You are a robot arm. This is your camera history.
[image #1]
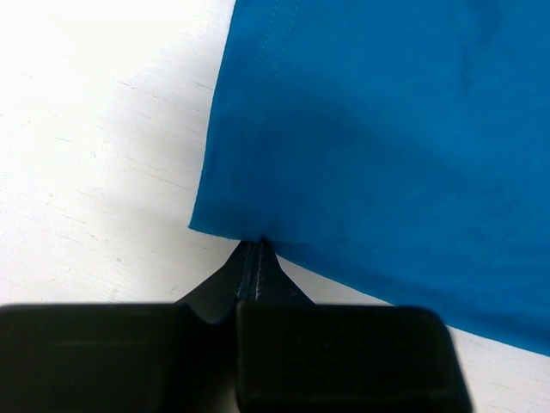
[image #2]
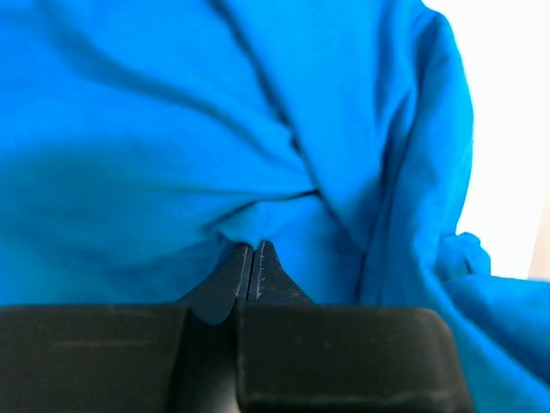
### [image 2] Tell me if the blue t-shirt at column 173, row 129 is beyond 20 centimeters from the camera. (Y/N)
N.

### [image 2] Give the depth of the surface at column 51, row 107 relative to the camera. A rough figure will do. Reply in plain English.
The camera is separated from the surface at column 51, row 107 by 11 centimeters.

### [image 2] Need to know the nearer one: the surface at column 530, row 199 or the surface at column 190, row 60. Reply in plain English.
Of the surface at column 530, row 199 and the surface at column 190, row 60, nearest the camera position is the surface at column 190, row 60.

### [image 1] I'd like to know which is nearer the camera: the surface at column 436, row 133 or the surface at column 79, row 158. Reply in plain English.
From the camera's viewpoint, the closer of the surface at column 436, row 133 and the surface at column 79, row 158 is the surface at column 436, row 133.

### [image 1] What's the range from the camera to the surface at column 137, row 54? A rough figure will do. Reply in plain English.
The surface at column 137, row 54 sits 13 centimeters from the camera.

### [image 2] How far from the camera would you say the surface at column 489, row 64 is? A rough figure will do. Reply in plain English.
Seen from the camera, the surface at column 489, row 64 lies at a depth of 24 centimeters.

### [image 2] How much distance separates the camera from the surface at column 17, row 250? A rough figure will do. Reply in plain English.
Relative to the camera, the surface at column 17, row 250 sits at a depth of 11 centimeters.

